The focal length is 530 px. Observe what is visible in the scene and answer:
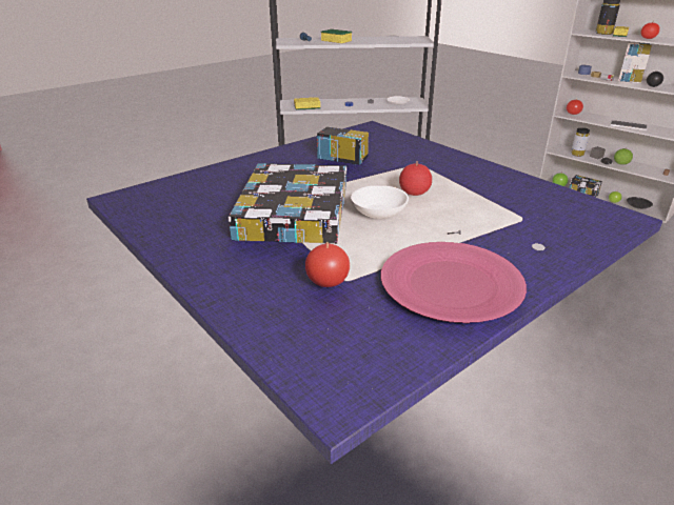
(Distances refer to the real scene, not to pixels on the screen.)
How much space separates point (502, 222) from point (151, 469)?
1.061 m

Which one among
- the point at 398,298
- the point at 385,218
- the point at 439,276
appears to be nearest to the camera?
the point at 398,298

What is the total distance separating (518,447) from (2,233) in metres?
2.339

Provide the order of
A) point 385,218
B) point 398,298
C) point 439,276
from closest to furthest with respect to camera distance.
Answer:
point 398,298, point 439,276, point 385,218

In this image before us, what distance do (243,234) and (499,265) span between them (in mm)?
503

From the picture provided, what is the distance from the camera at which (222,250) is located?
104.6 cm

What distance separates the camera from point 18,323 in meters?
1.851

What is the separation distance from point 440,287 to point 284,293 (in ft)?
0.900

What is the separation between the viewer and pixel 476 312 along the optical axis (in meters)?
0.851

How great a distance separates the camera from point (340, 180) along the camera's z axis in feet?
3.931

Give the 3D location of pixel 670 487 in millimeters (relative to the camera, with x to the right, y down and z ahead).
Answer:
(821, 579, 1293)

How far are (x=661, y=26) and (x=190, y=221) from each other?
7.489 feet

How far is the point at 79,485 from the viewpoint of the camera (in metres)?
1.307

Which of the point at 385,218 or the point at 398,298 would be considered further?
the point at 385,218

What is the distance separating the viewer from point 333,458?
0.654 m

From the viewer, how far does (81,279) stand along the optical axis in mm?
2085

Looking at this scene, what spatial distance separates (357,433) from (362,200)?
2.091 ft

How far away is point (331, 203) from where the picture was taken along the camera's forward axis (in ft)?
3.598

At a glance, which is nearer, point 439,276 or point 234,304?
point 234,304

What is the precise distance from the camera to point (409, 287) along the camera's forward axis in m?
0.921

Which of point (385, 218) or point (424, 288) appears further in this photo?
point (385, 218)

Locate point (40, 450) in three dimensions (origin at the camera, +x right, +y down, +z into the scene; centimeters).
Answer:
(-78.8, 52.7, 139.6)

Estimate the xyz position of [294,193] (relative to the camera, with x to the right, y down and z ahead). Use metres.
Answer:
(-0.093, -0.129, 1.142)
